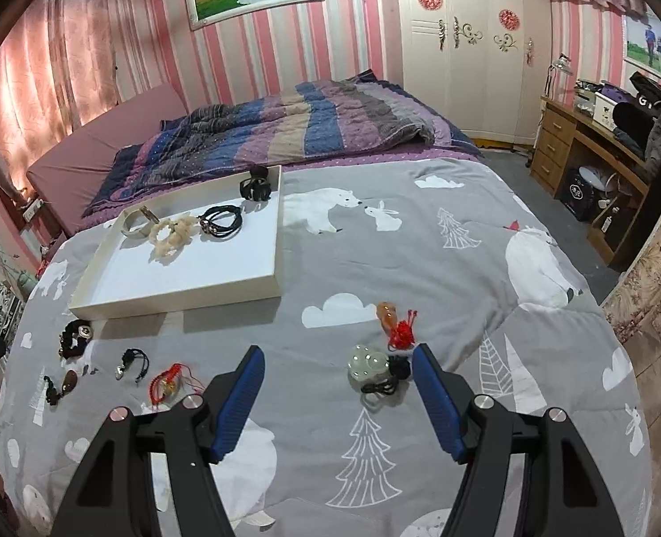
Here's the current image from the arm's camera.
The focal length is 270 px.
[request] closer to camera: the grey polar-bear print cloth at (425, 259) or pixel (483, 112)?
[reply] The grey polar-bear print cloth at (425, 259)
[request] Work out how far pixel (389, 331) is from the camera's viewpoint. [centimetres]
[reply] About 23.4 centimetres
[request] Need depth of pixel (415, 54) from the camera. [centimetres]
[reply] About 164.0 centimetres
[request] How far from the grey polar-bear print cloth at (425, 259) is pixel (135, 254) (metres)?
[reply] About 0.425 metres
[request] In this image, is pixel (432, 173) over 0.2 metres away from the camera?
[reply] Yes
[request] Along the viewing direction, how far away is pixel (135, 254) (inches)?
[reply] About 14.2 inches
